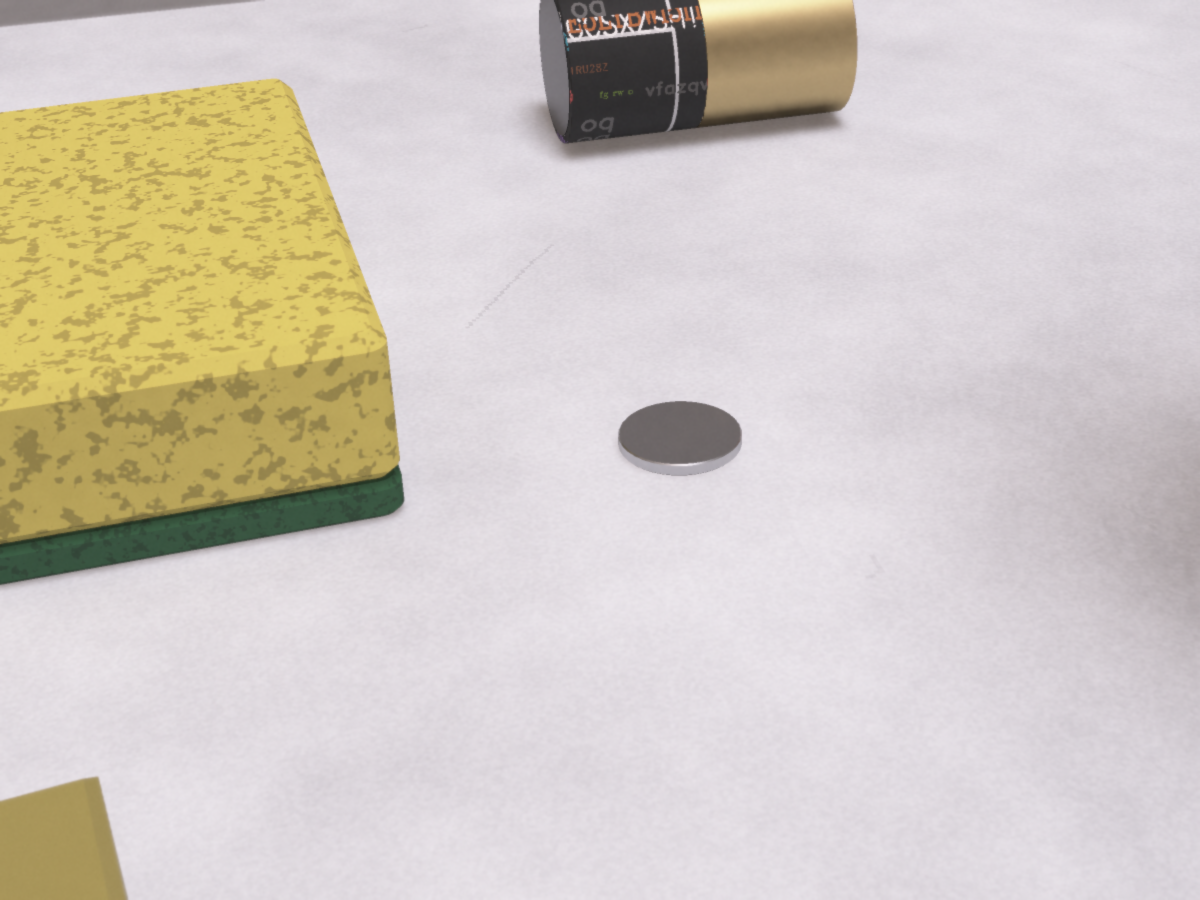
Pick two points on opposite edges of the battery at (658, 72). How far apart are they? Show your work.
True size ≈ 6.6 cm
Edge pixels: (542, 72), (855, 72)
Apparent size = 855 − 542 = 313 px
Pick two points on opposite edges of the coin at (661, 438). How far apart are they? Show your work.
True size ≈ 1.9 cm
Edge pixels: (618, 438), (741, 438)
Apparent size = 741 − 618 = 123 px
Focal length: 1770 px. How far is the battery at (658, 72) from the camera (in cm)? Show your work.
Distance = focal length × true size ÷ apparent size = 1770 × 6.6 ÷ 313 = 37.3 cm
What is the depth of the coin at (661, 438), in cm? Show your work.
Distance = focal length × true size ÷ apparent size = 1770 × 1.9 ÷ 123 = 27.3 cm
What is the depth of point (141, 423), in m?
0.237
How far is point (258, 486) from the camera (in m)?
0.247
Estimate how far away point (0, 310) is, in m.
0.251
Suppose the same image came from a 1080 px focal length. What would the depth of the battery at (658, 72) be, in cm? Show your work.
Distance = focal length × true size ÷ apparent size = 1080 × 6.6 ÷ 313 = 22.8 cm
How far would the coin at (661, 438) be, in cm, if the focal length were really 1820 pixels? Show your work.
Distance = focal length × true size ÷ apparent size = 1820 × 1.9 ÷ 123 = 28.1 cm
